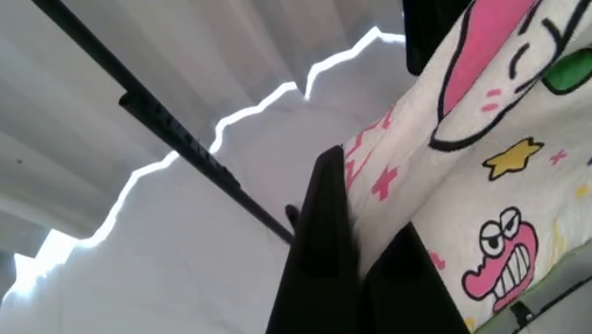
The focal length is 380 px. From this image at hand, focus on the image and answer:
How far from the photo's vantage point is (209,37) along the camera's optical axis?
126.6cm

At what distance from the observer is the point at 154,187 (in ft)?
4.78

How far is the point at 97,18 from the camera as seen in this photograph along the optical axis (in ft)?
3.49

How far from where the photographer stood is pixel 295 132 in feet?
4.49

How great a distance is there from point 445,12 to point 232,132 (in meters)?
1.03

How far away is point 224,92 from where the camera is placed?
4.846 ft

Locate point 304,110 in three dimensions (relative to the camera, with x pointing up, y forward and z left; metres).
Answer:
(0.209, 1.406, -0.037)

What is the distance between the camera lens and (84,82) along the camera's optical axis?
118.2 centimetres

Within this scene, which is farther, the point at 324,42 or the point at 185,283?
the point at 324,42

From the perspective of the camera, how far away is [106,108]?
1.28 m

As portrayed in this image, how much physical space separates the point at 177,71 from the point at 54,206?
61.7cm

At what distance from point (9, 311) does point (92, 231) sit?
1.261ft

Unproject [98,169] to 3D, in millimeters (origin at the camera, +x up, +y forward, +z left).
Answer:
(-11, 1403, 714)

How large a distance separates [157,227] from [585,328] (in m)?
1.23

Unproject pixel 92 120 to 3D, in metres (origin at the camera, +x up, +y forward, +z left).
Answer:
(0.153, 1.285, 0.673)

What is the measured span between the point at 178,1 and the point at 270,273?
0.85 m

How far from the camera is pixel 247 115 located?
149.7cm

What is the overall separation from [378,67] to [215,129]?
670 millimetres

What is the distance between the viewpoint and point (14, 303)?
4.544 ft

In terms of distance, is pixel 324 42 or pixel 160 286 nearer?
pixel 160 286
